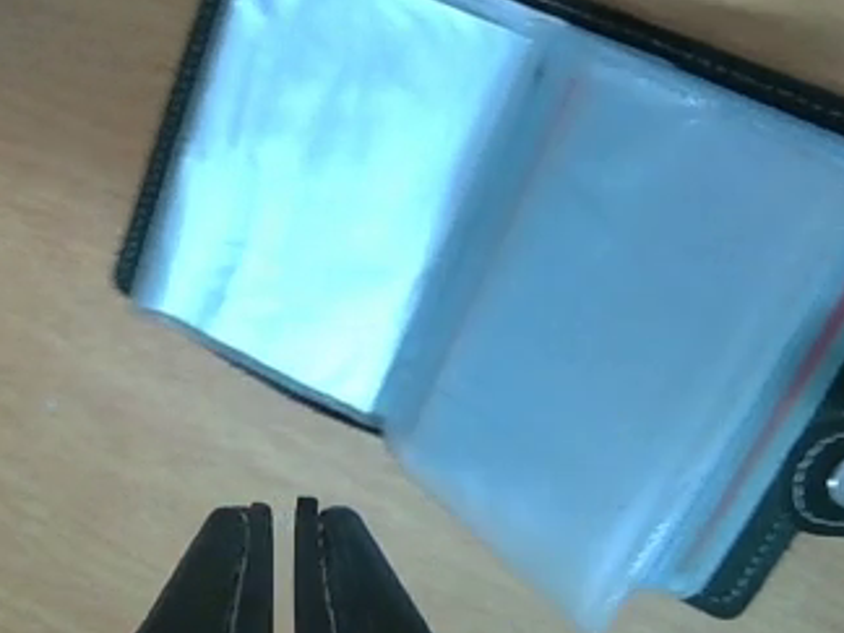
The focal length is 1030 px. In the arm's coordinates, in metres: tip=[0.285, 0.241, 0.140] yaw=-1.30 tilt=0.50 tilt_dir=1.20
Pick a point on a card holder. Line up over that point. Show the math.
Card holder: pixel (623, 274)
Where the gripper would land: (523, 279)
Gap right in the picture: about 0.018 m
Gap up in the picture: about 0.002 m
Picture right, in the arm's axes = (cos(yaw), sin(yaw)) = (cos(-1.30), sin(-1.30)) = (0.267, -0.964)
Picture up, in the arm's axes = (-sin(yaw), cos(yaw)) = (0.964, 0.267)
Move = gap right * picture right + gap up * picture up = 0.018 * (0.267, -0.964) + 0.002 * (0.964, 0.267) = (0.007, -0.017) m
Goal = tip + move = (0.285, 0.241) + (0.007, -0.017) = (0.292, 0.224) m
Length of the move = sqrt(0.007^2 + (-0.017)^2) = 0.018 m
Lined up before moving (within 0.02 m)? 0.018 < 0.02, so yes
